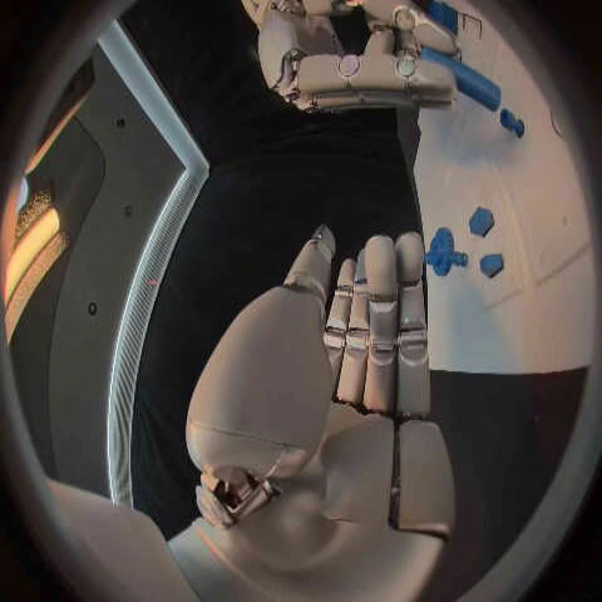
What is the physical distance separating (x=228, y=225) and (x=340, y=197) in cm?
73.2

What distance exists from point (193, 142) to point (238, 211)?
1150mm

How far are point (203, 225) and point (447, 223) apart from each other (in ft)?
4.767

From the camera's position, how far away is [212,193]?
125.4 cm

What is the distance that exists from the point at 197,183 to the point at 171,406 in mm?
1636

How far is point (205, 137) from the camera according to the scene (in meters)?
1.209

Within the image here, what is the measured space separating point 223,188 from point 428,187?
142.2 cm

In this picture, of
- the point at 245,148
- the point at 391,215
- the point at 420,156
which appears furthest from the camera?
the point at 245,148

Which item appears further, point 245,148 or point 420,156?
point 245,148

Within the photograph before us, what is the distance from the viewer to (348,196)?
2.581ft

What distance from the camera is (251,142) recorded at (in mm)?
1203

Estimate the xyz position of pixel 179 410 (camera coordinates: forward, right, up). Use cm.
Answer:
(82.8, -78.1, -55.9)

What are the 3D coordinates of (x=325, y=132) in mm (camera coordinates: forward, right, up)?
(977, 160, 957)

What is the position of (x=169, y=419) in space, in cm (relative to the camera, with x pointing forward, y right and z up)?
(83.9, -90.4, -64.7)

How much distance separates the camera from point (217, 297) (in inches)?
35.91

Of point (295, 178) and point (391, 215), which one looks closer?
point (391, 215)

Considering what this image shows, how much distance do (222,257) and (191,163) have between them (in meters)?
1.177

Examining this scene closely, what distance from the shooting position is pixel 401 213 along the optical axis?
0.672 m

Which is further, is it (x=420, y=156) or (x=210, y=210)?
(x=210, y=210)

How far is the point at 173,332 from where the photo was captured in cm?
99.6

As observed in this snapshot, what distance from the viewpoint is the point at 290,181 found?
94.7cm

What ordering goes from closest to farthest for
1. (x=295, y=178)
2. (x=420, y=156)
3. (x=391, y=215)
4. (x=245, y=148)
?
(x=420, y=156), (x=391, y=215), (x=295, y=178), (x=245, y=148)

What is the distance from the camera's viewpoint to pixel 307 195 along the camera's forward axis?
34.31 inches
